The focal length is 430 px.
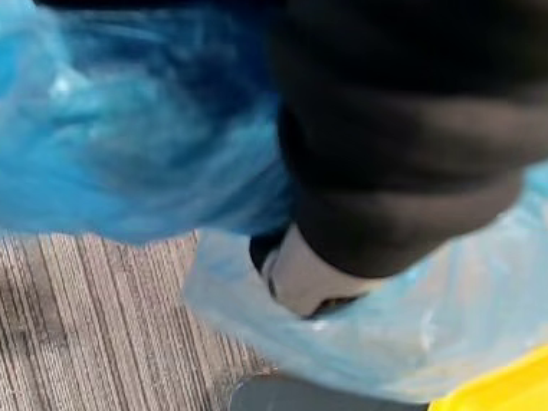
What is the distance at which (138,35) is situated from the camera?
7.7cm

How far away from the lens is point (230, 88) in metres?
0.083

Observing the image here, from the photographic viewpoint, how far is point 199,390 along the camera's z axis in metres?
0.660

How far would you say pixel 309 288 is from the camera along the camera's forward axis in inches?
3.52

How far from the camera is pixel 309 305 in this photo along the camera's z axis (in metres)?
0.097

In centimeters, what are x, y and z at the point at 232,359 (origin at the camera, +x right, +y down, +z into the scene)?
(-6.9, 26.4, 71.1)

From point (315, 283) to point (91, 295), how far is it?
58.9cm

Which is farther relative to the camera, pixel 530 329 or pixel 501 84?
pixel 530 329

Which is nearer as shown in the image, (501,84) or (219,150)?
(501,84)

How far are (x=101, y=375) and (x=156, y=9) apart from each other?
0.617 meters

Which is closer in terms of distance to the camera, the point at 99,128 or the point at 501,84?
the point at 501,84

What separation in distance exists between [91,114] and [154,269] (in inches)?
24.05

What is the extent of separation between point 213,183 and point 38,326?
1.886 feet

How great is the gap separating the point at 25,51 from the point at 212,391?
68.3 centimetres

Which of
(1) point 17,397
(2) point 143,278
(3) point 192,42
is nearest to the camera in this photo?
(3) point 192,42

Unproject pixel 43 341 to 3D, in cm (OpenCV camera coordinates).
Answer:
(-31.0, 18.2, 55.0)

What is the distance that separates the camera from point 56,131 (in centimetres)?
8.6

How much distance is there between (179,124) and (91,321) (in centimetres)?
58.7

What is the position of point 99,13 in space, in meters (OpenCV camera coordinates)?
(-0.029, -0.032, 0.075)

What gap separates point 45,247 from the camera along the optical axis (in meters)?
0.579

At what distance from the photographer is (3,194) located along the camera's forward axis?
0.097m

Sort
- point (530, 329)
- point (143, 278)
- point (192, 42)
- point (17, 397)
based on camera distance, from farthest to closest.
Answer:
1. point (143, 278)
2. point (17, 397)
3. point (530, 329)
4. point (192, 42)

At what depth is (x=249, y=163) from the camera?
9.2 cm
